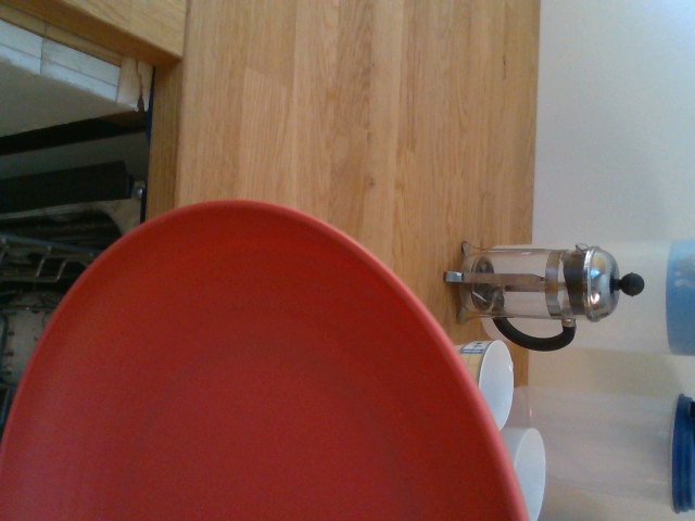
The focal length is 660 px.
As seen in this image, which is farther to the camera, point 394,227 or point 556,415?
point 556,415

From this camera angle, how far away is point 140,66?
0.396 meters

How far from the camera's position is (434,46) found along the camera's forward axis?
2.191 ft

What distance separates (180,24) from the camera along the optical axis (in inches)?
15.39

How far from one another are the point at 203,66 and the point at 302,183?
0.116 metres

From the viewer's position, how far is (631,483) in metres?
0.711

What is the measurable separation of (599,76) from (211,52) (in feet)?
2.217

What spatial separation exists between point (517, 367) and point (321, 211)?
497 mm

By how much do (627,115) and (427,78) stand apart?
0.381 meters

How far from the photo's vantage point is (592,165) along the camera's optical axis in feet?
2.997

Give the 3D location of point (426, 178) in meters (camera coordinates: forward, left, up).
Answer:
(0.652, -0.076, 0.075)

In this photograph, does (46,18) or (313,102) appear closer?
(46,18)

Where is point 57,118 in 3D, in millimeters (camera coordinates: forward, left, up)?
(426, 187, 87)

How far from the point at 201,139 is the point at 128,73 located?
0.183 feet

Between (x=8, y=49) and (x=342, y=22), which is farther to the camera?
(x=342, y=22)

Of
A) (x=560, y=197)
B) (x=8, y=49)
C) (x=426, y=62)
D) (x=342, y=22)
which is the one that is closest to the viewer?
(x=8, y=49)

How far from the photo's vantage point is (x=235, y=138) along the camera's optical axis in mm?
428

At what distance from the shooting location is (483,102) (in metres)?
0.774

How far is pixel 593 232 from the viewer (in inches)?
35.72

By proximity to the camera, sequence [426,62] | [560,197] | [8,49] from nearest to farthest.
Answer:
[8,49] < [426,62] < [560,197]

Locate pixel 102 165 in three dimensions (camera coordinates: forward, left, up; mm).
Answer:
(464, 172, 62)

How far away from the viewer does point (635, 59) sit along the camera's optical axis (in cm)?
89.2

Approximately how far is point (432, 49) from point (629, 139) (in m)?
0.373
